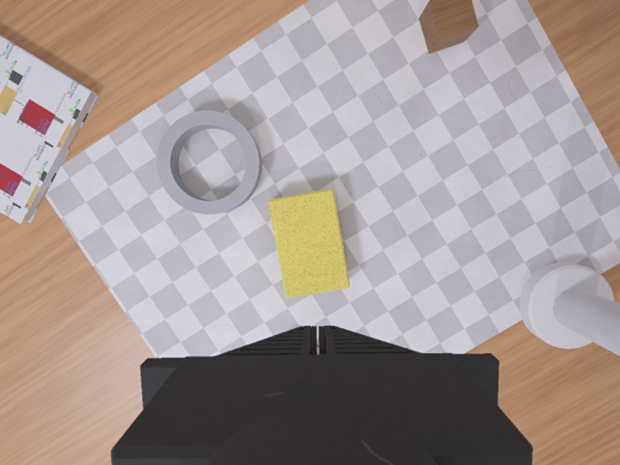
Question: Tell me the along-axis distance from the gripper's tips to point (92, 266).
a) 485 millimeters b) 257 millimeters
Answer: b

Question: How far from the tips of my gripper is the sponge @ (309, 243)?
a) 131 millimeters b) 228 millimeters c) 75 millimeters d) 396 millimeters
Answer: b

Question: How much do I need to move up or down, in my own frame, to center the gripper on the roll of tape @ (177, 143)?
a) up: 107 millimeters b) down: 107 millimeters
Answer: a

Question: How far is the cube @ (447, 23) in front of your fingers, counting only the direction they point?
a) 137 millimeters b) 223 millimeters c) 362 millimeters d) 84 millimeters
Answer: b

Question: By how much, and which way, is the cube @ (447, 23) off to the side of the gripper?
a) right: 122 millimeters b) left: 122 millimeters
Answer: a

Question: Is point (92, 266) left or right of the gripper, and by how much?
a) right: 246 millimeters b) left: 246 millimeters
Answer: b

